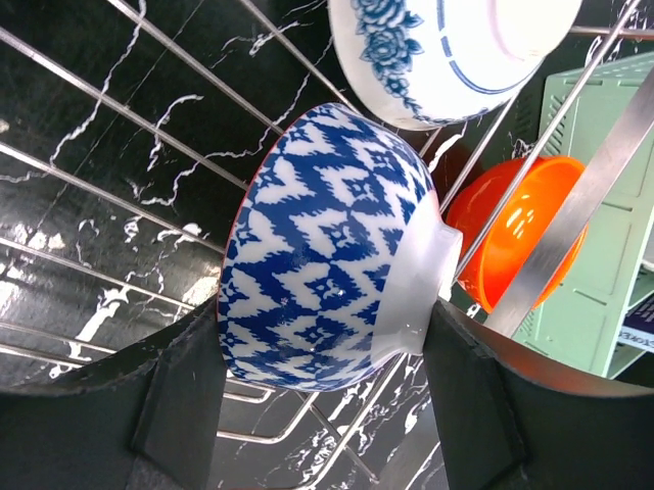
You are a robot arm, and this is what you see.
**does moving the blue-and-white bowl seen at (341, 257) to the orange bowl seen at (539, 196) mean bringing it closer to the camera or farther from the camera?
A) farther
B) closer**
A)

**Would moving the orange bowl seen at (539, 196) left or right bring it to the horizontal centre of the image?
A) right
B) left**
B)

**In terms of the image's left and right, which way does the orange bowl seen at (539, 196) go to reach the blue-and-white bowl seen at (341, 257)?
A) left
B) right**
A)

